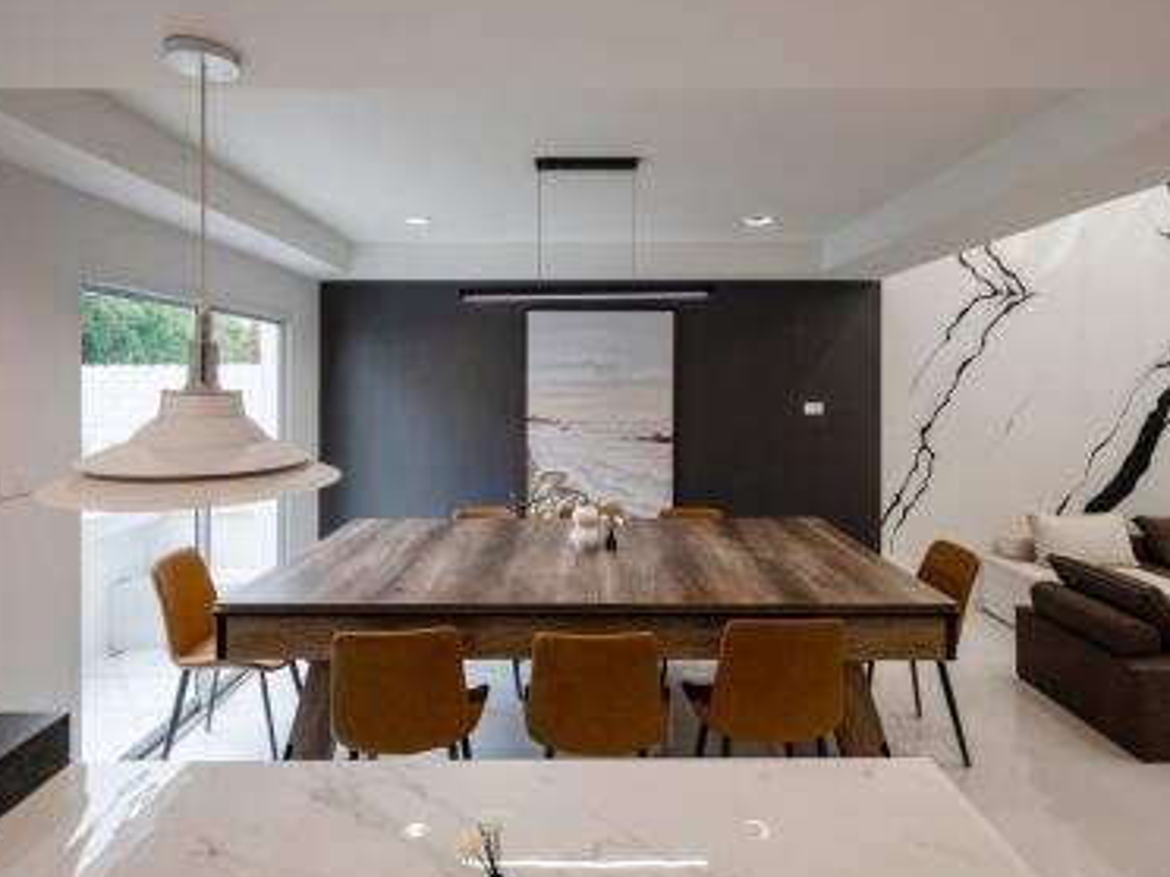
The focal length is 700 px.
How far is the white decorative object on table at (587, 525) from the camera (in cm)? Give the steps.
Edges: (587, 504), (587, 551)
True size ≈ 22.2 cm
Size in the image = 551 - 504 = 47 px
Depth = focal length × true size / size in the image = 700 × 22.2 / 47 = 330.6 cm
